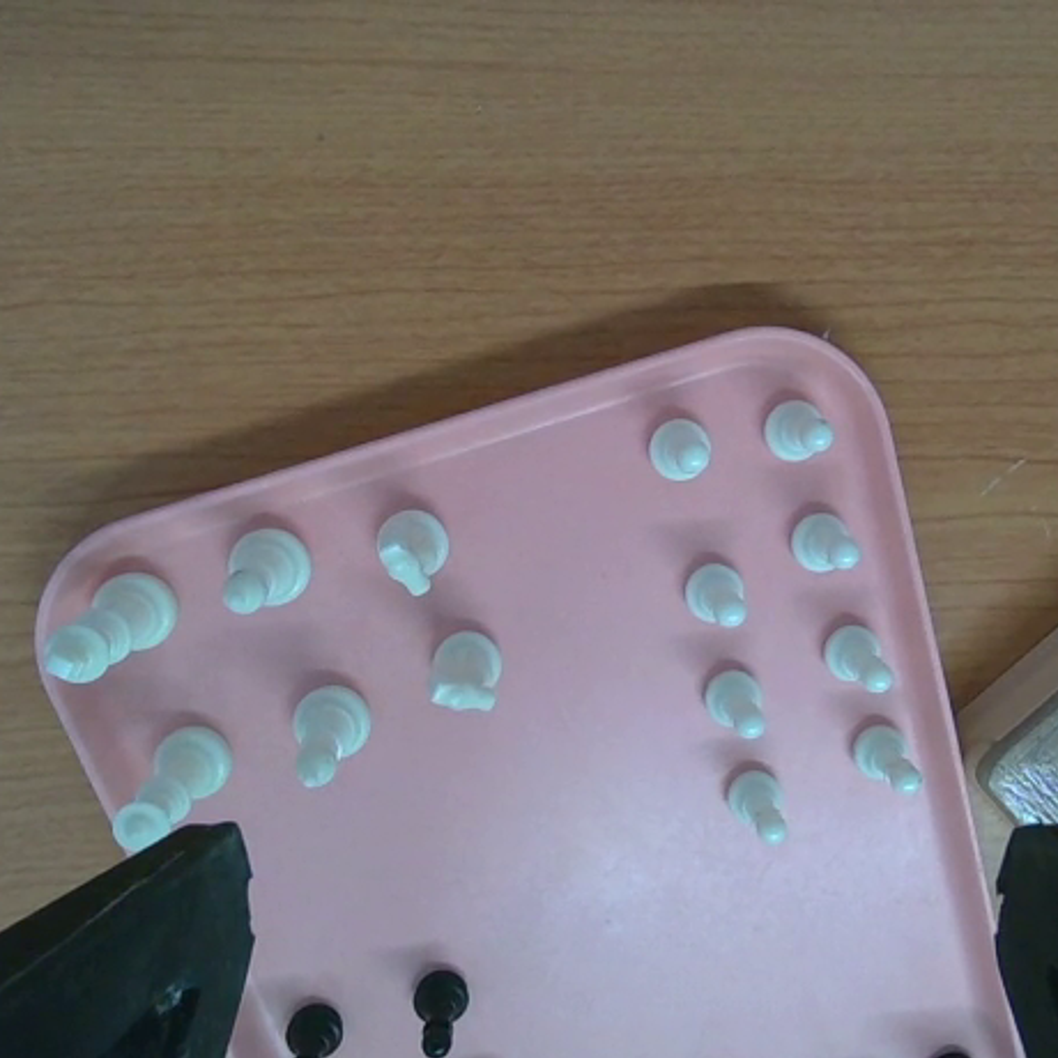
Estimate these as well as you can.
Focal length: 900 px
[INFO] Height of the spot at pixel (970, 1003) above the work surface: 0 mm
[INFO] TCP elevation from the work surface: 151 mm
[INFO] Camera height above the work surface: 236 mm
